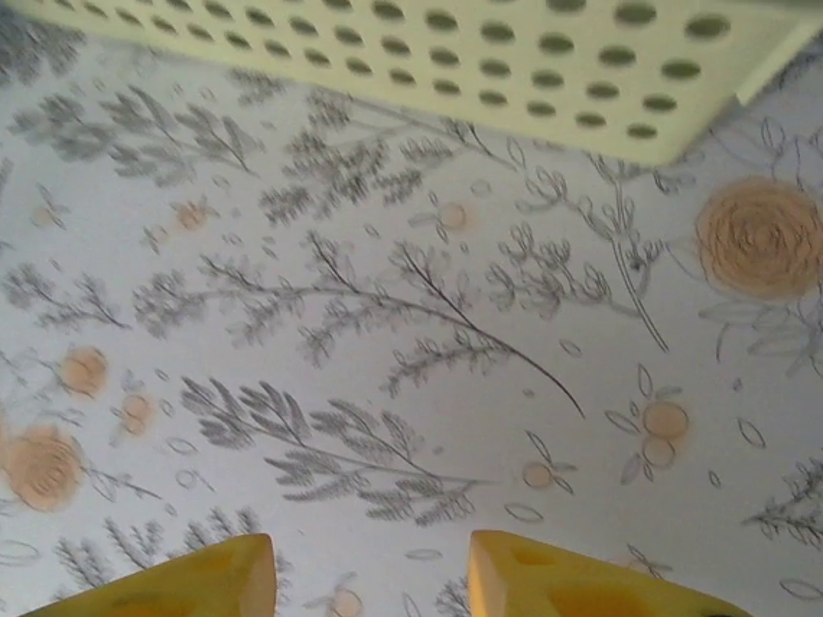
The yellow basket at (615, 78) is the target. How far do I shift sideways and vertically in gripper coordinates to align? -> 63 millimetres to the right; 73 millimetres up
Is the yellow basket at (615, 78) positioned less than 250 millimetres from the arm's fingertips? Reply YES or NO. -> YES
